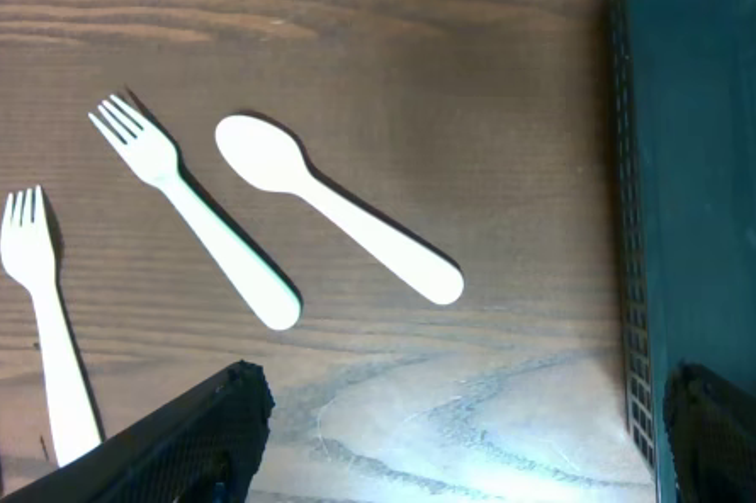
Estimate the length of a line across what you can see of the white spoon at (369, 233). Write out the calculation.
Physical size ≈ 16.5 cm
Edge pixels: (220, 122), (455, 298)
Apparent size = √((455 - 220)² + (298 - 122)²) = 294 px
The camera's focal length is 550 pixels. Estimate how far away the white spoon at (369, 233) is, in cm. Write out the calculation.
Distance from the camera = focal length · physical size / apparent size = 550 · 16.5 / 294 = 30.9 cm
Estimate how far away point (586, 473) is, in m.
0.296
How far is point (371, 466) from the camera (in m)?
0.295
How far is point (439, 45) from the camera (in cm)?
31.9
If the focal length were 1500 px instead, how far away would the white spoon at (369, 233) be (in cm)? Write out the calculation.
Distance from the camera = focal length · physical size / apparent size = 1500 · 16.5 / 294 = 84.2 cm
